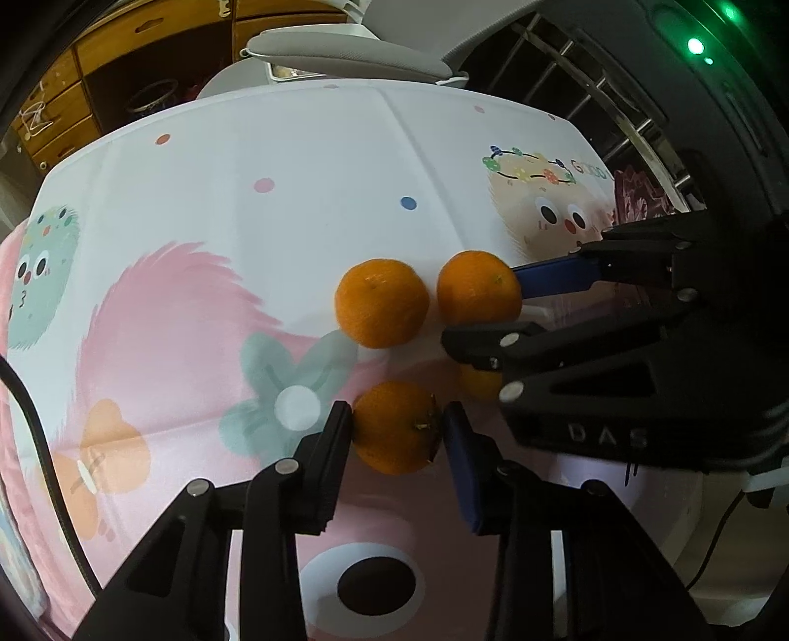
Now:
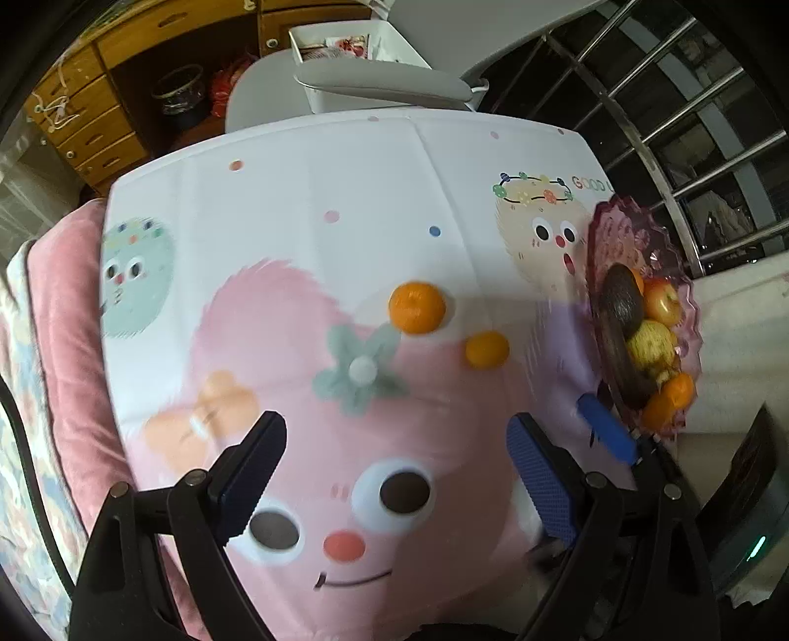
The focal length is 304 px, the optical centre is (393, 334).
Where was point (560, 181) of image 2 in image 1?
[559, 163]
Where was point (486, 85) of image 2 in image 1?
[466, 76]
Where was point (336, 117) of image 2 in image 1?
[286, 86]
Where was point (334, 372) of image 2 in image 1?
[252, 410]
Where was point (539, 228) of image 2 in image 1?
[544, 209]
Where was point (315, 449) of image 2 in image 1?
hidden
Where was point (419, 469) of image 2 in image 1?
[397, 555]
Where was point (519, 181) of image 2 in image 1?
[513, 156]
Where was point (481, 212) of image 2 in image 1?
[470, 184]
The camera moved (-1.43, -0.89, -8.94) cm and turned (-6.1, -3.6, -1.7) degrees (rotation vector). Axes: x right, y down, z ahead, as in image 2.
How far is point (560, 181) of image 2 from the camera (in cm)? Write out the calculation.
In image 1: (559, 163)
Lens distortion: too large to triangulate
Depth by eye ≈ 31.1 cm
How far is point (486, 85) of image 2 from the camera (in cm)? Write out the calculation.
In image 1: (466, 76)
Lens distortion: too large to triangulate
Depth by eye ≈ 38.8 cm
